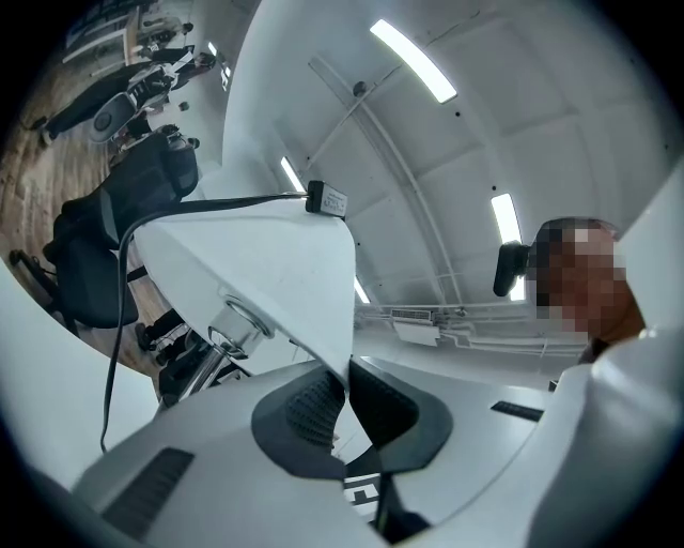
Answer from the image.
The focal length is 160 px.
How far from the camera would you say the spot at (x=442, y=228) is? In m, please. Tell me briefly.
Depth: 2.28 m.
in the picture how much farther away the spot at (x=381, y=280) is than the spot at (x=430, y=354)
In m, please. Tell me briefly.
0.98 m, approximately.
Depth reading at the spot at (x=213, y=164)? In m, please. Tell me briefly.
Approximately 2.85 m.
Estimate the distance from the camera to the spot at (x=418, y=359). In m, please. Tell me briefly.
Roughly 2.84 m from the viewpoint.
